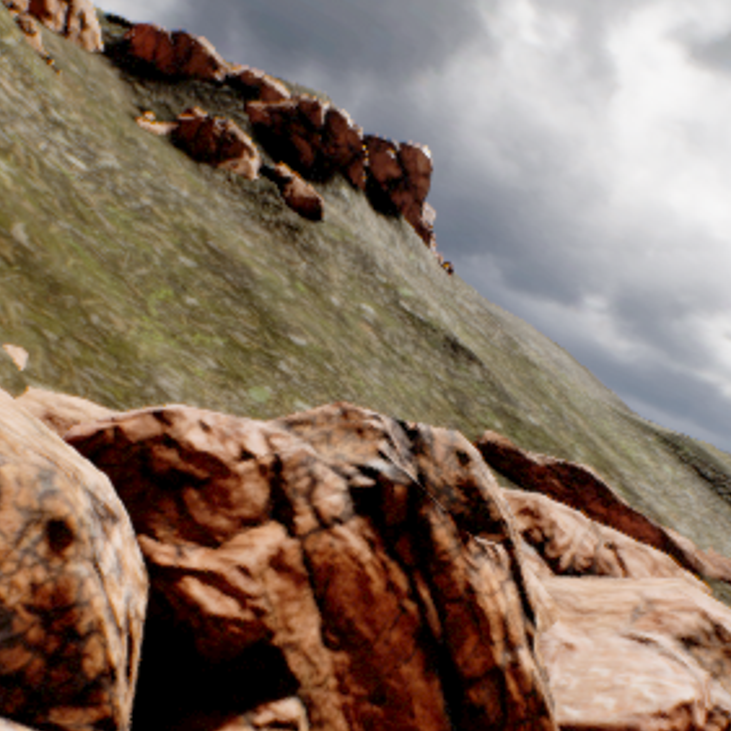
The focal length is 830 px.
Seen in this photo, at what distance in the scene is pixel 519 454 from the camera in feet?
165

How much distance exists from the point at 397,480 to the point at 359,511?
66.9 inches

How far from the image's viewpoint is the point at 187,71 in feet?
242

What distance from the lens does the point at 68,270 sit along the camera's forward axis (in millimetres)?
34202

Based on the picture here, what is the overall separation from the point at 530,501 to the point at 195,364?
16503 mm

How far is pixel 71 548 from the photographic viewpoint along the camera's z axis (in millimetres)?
13706

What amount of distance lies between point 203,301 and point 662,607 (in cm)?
2541

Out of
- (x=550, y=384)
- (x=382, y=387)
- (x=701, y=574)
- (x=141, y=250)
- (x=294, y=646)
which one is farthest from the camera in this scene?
(x=550, y=384)

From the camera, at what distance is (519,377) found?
69868 mm

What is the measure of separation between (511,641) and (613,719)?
437 cm

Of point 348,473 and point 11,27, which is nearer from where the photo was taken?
point 348,473

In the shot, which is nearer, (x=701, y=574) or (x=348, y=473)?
(x=348, y=473)

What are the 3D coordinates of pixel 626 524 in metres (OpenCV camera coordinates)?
(16.10, 10.01, 49.66)

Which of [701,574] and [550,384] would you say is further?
[550,384]

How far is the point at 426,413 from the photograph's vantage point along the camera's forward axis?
4974 centimetres

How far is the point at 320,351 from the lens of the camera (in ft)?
147

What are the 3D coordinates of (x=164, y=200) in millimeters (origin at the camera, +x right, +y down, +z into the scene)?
(-11672, -9192, 50999)

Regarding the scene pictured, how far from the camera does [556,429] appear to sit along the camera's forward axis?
6286 centimetres

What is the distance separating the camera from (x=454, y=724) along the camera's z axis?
21.2 metres

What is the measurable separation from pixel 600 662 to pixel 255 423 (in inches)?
586

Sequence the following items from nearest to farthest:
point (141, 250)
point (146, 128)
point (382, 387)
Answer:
point (141, 250) < point (382, 387) < point (146, 128)

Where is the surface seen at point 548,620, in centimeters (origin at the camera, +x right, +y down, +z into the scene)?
(708, 994, 3065)

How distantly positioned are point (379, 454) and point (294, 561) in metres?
5.15
